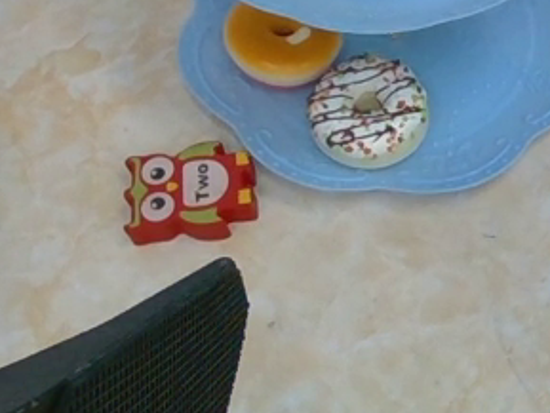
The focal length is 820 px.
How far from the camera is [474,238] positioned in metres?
0.46

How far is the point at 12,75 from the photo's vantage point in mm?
562

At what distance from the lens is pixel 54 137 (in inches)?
21.01

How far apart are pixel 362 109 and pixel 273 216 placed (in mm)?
79

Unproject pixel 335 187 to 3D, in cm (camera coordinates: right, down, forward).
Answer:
(3.5, -1.1, 46.8)

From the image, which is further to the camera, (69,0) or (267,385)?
(69,0)

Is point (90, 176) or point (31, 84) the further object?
point (31, 84)

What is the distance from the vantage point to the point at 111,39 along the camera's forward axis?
56.5cm

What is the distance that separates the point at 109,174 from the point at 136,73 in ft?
0.24

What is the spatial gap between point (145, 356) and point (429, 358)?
0.34m

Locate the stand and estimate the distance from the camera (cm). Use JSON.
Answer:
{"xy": [499, 78], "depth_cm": 49.8}

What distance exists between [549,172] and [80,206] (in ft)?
0.89

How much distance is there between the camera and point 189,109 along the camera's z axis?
1.737 ft

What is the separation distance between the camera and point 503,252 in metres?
0.45

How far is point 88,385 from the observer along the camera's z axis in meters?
0.10

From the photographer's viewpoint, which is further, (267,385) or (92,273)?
(92,273)

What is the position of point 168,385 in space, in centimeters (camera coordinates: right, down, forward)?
(-1.4, 2.4, 12.1)

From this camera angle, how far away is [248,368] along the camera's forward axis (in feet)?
1.46
